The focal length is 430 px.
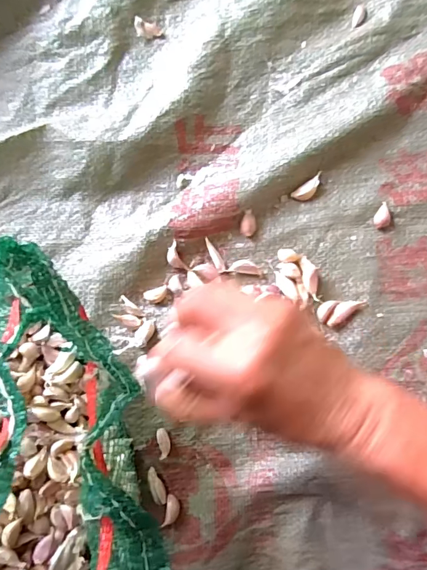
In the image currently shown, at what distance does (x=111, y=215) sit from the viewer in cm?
38.6

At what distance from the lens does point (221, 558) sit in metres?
0.361

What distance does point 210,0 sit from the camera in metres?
0.390

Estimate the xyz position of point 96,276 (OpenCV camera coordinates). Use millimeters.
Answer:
(-101, -8, 374)

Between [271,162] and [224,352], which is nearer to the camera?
[224,352]

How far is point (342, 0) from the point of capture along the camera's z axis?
378 millimetres

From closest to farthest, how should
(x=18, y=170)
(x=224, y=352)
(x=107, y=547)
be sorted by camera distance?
(x=224, y=352) → (x=107, y=547) → (x=18, y=170)

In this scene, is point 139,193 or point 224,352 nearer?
point 224,352

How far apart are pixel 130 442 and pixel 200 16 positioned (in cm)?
37.5

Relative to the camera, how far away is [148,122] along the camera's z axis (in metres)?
0.368

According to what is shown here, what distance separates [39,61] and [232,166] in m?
0.207

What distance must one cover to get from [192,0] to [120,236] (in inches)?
8.85

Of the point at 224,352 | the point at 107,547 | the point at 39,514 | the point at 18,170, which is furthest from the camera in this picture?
the point at 18,170

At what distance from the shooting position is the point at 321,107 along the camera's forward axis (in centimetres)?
37.2

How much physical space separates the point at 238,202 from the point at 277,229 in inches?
1.67

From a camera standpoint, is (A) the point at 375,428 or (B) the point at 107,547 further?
(B) the point at 107,547

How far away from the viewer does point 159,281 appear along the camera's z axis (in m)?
0.377

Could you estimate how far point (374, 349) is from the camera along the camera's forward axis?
360mm

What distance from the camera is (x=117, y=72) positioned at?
1.294 feet

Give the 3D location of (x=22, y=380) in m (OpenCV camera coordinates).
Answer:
(-0.158, 0.079, 0.359)

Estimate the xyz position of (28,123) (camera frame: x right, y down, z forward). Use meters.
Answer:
(-0.169, -0.148, 0.397)

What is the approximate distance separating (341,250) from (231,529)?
0.818 feet

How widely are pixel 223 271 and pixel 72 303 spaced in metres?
0.128
